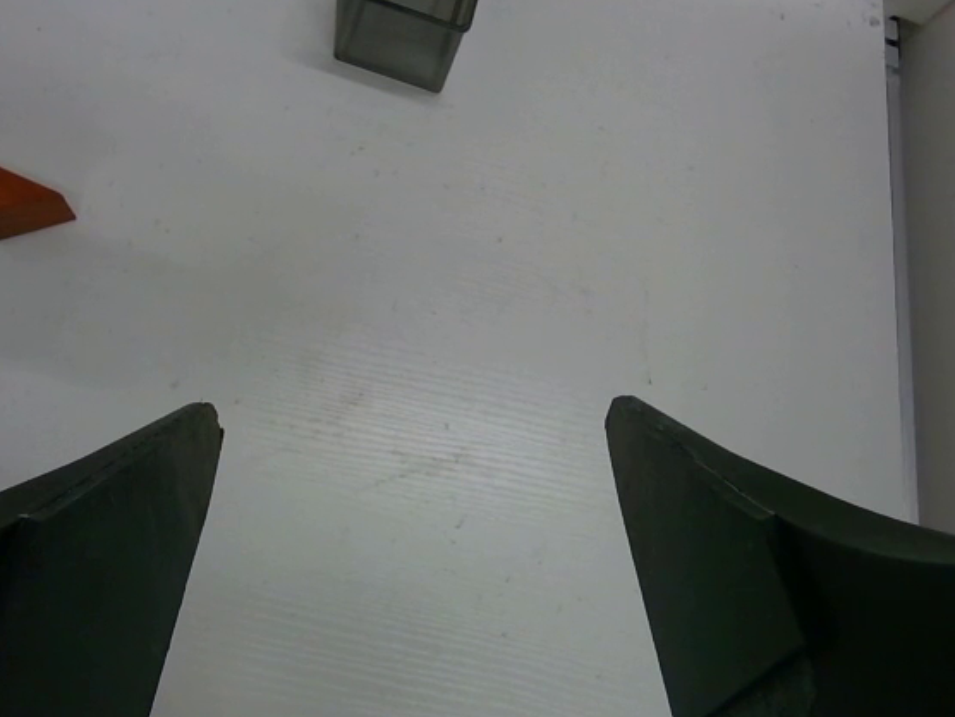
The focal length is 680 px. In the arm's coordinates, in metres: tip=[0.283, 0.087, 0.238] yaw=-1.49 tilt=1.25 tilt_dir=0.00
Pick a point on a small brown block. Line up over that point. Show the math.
Small brown block: at (11, 205)
Spot straight below the gripper: (342, 513)
Gap right in the image ≈ -0.170 m
Gap up in the image ≈ 0.141 m
Image right, in the arm's axes = (cos(yaw), sin(yaw)) = (cos(-1.49), sin(-1.49)) = (0.081, -0.997)
Image up, in the arm's axes = (-sin(yaw), cos(yaw)) = (0.997, 0.081)
Move = gap right * image right + gap up * image up = -0.170 * (0.081, -0.997) + 0.141 * (0.997, 0.081) = (0.127, 0.181) m
Goal = tip + move = (0.283, 0.087) + (0.127, 0.181) = (0.410, 0.268) m
Length of the move = sqrt(0.127^2 + 0.181^2) = 0.221 m
Lined up before the move (within 0.02 m)? 0.221 >= 0.02, so no
